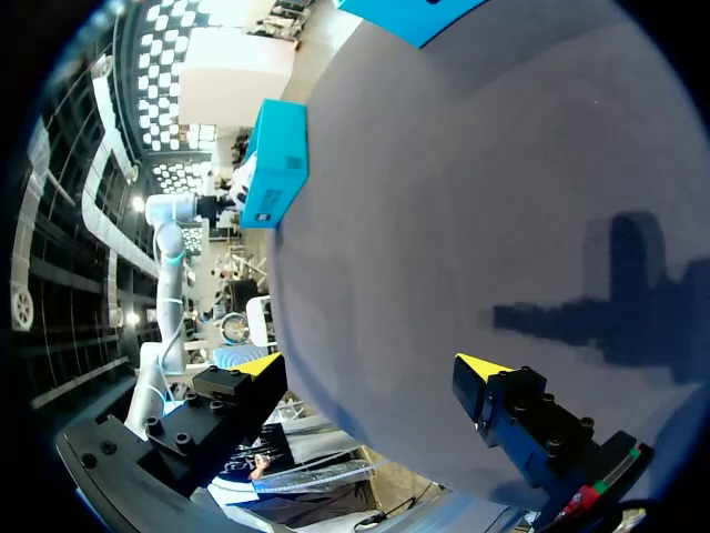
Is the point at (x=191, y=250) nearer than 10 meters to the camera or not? yep
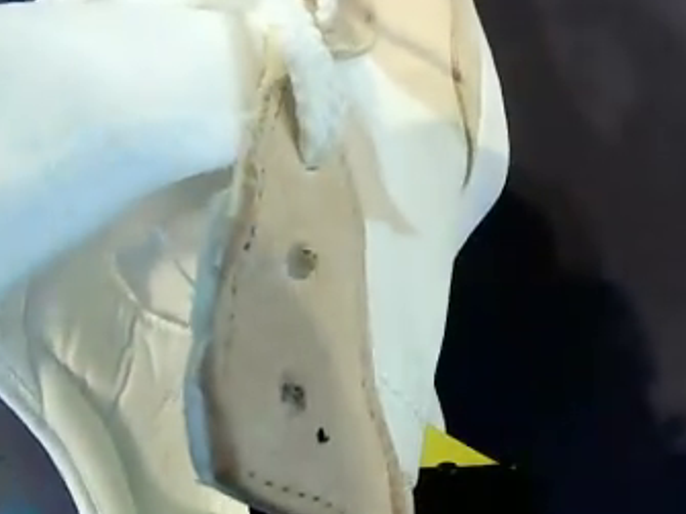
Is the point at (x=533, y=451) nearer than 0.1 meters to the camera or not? nope
